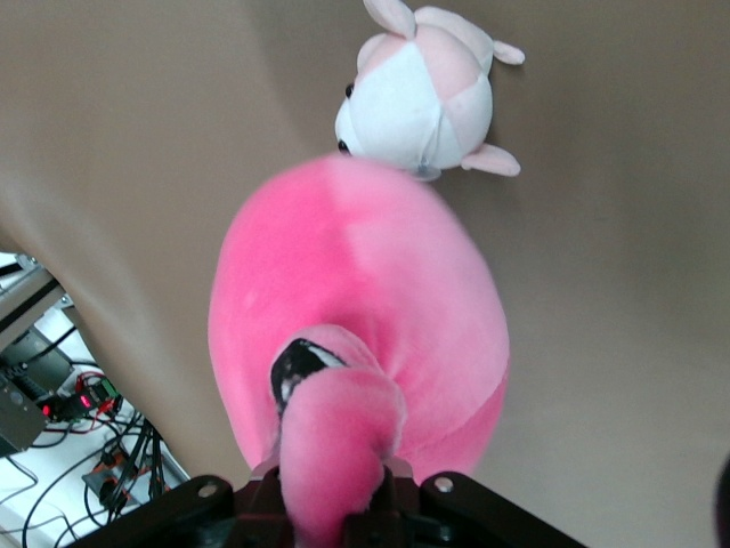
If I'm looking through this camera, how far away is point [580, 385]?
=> 60.3 cm
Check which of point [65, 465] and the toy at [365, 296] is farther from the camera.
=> Point [65, 465]
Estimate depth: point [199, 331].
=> 56.7 cm
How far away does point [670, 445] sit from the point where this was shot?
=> 65.9 cm
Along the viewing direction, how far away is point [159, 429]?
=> 65.6 cm
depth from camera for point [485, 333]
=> 19.0 cm
